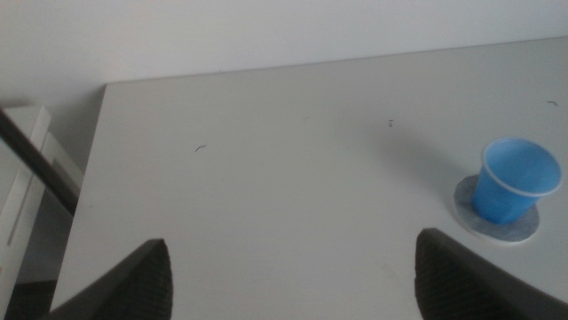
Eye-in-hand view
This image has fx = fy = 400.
Q1. What is the projected distance from the fingertips to the cup along the approach direction? (in cm)
A1. 26.5 cm

Q2. Left or right of the gripper: the cup?
A2. right

